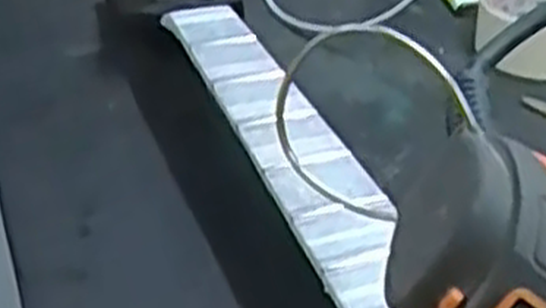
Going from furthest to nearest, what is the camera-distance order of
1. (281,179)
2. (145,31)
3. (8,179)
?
(145,31) → (8,179) → (281,179)

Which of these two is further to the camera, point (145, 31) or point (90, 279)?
point (145, 31)

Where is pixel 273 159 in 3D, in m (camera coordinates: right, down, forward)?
(0.000, 0.002, 0.458)

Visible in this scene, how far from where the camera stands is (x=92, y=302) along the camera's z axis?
18.04 inches

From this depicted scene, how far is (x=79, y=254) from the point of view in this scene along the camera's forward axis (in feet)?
1.584

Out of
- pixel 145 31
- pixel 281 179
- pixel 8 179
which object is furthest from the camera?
pixel 145 31

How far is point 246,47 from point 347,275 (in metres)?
0.201

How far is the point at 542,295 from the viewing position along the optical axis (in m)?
0.176

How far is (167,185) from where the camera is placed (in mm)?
531

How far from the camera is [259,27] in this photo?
65.9 cm

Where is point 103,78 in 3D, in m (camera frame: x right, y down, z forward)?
(-0.111, -0.049, 0.646)

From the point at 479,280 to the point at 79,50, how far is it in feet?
1.743

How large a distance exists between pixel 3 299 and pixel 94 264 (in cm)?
105.7

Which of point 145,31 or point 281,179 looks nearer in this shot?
point 281,179

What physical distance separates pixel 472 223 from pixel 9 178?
424 mm

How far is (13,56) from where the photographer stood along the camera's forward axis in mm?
683

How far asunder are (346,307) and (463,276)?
7.74 inches

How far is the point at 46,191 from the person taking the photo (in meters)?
0.538

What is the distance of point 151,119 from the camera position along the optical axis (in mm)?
656

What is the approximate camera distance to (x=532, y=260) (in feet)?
0.578

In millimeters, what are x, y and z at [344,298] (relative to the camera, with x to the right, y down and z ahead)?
(28, 56, 380)
